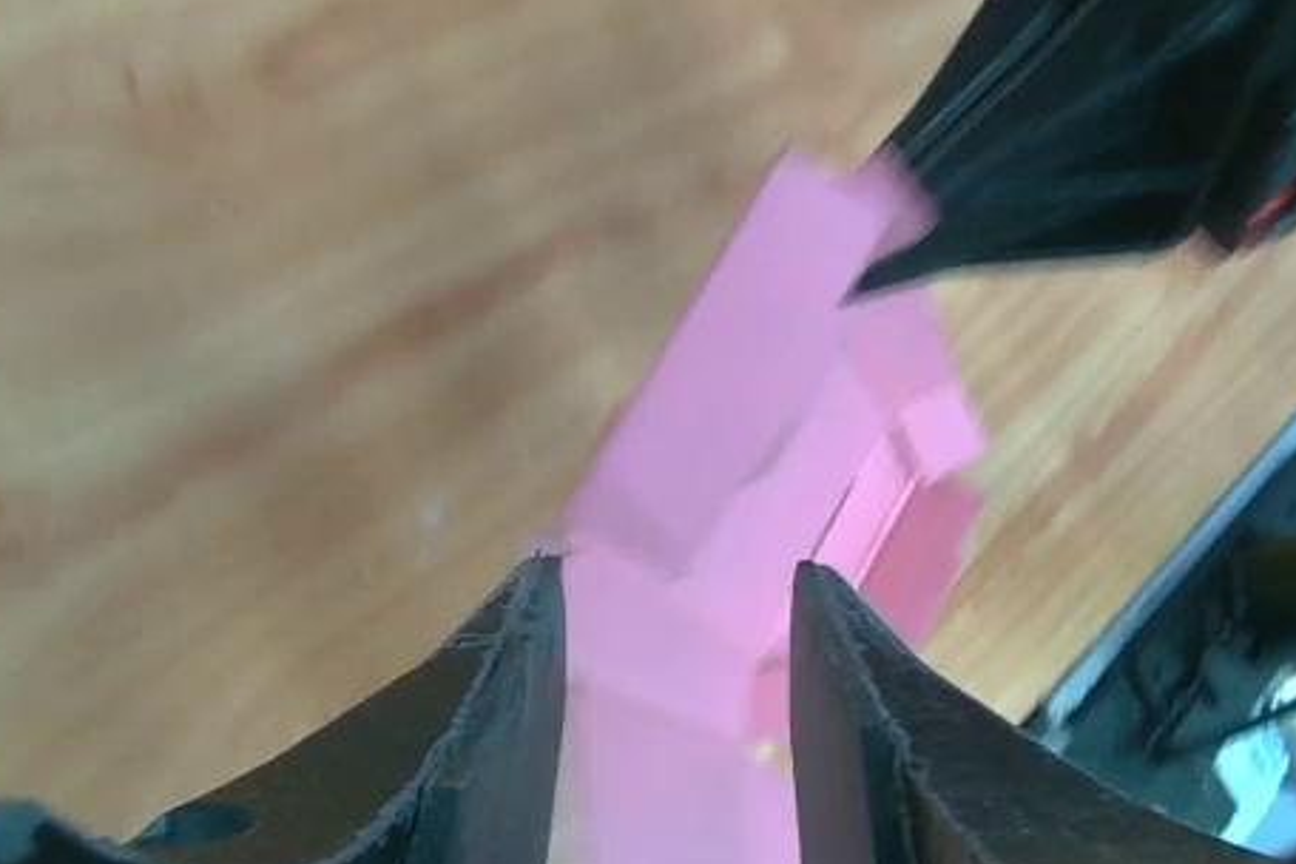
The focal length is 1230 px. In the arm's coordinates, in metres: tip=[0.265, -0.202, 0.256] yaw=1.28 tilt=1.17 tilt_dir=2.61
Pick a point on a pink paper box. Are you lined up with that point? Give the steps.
Pink paper box: pixel (694, 552)
Spot straight below the gripper: (248, 651)
Offset right in the image ≈ 0.031 m
Offset up in the image ≈ 0.010 m
Image right, in the arm's axes = (cos(yaw), sin(yaw)) = (cos(1.28), sin(1.28)) = (0.287, 0.958)
Image up, in the arm's axes = (-sin(yaw), cos(yaw)) = (-0.958, 0.287)
Move = offset right × image right + offset up × image up = 0.031 × (0.287, 0.958) + 0.010 × (-0.958, 0.287) = (-0.001, 0.033) m
Goal = tip + move = (0.265, -0.202) + (-0.001, 0.033) = (0.264, -0.169) m
Length of the move = √((-0.001)² + 0.033²) = 0.033 m
Lined up (within 0.02 m)? 0.033 ≥ 0.02, so no
